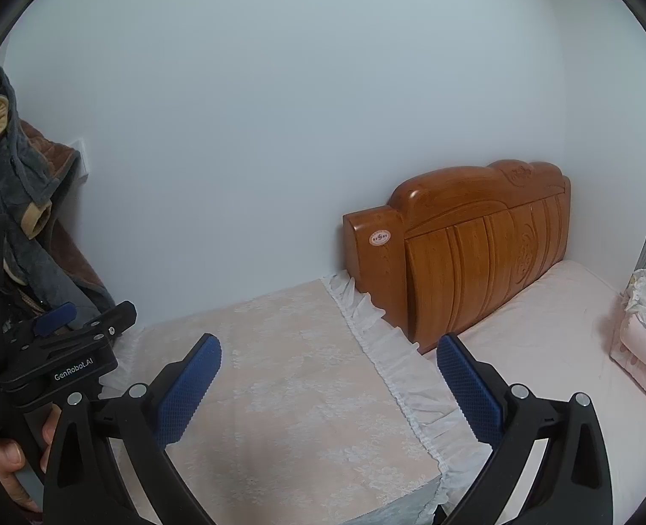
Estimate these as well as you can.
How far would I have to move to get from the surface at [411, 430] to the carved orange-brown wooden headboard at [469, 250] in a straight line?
58.1 cm

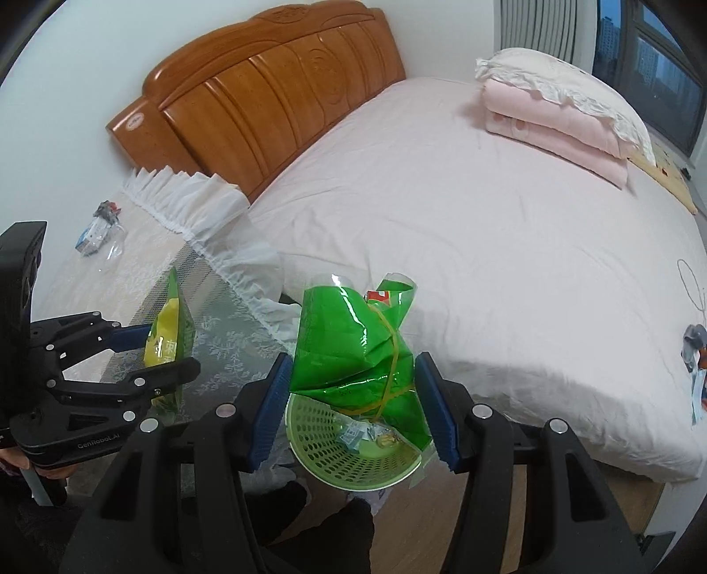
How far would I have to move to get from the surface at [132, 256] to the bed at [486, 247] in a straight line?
70.3 cm

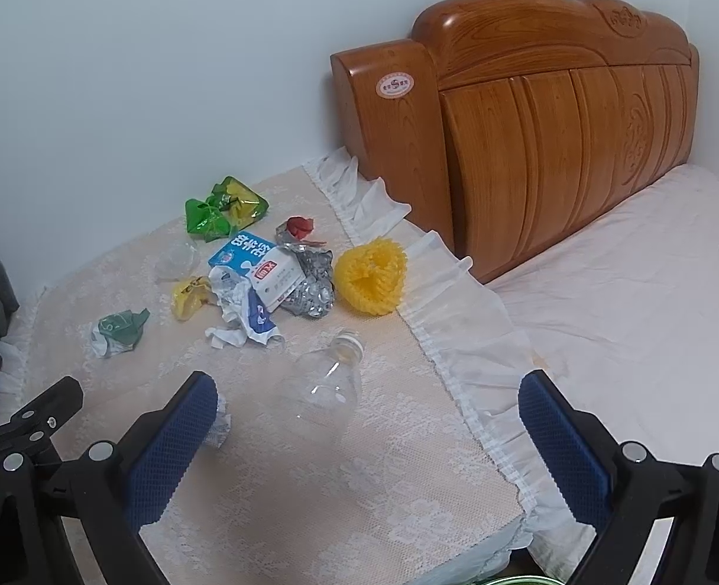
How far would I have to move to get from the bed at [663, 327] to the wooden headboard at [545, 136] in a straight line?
51.9 cm

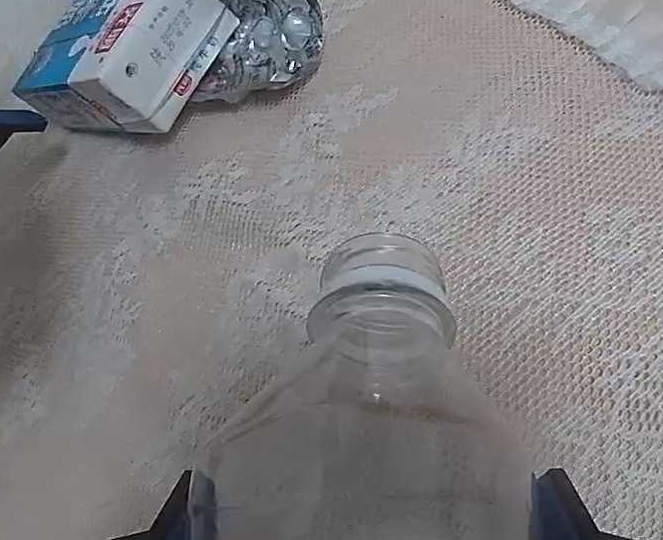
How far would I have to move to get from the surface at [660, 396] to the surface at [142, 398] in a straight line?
16.0 cm

